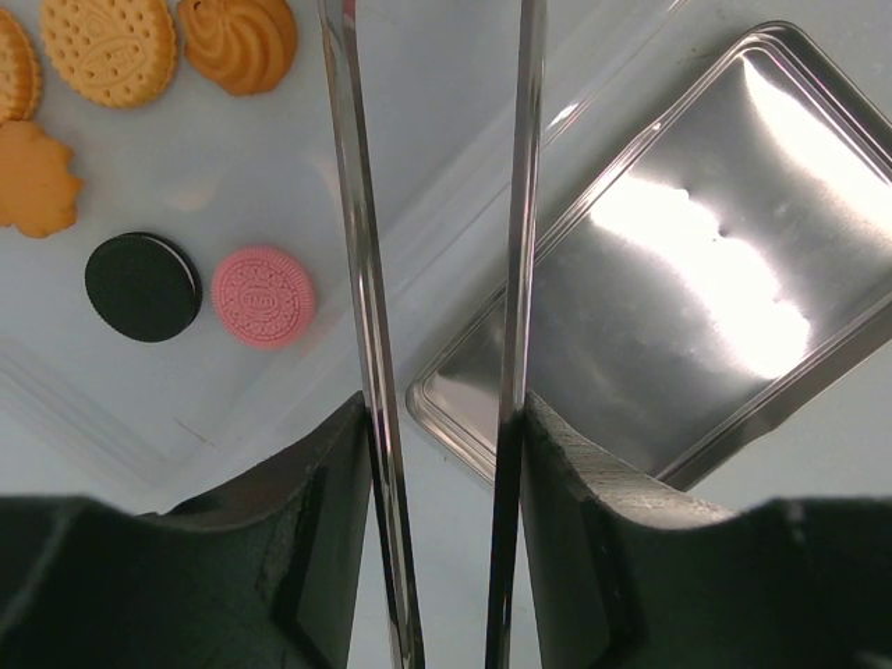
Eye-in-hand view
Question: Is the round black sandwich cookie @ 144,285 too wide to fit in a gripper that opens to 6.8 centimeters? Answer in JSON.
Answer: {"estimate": false}

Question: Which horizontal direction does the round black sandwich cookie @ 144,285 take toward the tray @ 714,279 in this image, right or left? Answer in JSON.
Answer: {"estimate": "right"}

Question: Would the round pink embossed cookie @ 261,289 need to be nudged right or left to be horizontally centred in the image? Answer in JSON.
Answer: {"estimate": "right"}

